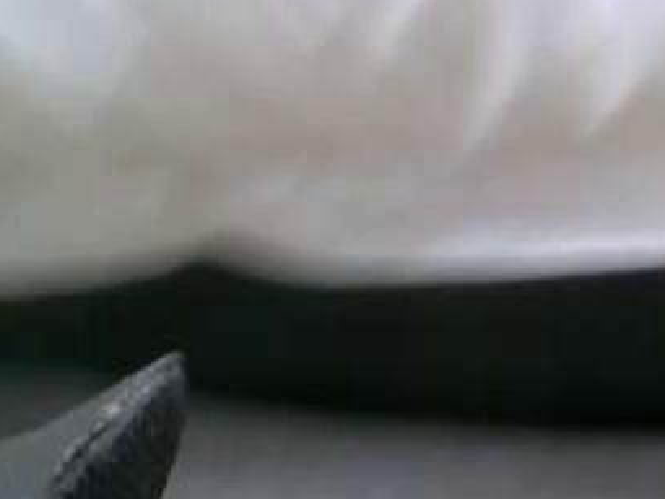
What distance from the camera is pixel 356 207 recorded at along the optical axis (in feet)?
0.833

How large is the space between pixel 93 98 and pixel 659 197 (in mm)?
170

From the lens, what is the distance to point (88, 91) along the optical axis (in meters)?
0.250

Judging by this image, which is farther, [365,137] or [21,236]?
[21,236]

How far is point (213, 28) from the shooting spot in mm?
232

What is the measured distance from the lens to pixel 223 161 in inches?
10.05

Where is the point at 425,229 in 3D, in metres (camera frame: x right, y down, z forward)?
(0.030, -0.005, 0.252)

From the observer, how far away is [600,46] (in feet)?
0.666

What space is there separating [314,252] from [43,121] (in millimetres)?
86

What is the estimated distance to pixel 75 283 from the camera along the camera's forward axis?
12.05 inches

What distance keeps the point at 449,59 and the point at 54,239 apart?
0.146 metres

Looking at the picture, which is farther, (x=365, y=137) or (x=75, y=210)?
(x=75, y=210)

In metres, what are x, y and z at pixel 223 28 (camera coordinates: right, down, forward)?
(-0.028, -0.045, 0.231)

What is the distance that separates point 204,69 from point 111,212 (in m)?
0.060

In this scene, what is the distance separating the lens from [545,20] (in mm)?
204

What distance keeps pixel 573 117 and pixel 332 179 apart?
0.244 feet

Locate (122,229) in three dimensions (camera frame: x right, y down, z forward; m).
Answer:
(-0.068, -0.004, 0.282)

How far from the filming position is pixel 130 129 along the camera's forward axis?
0.837ft

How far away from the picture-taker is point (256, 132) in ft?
0.803

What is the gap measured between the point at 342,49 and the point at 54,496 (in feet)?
0.499
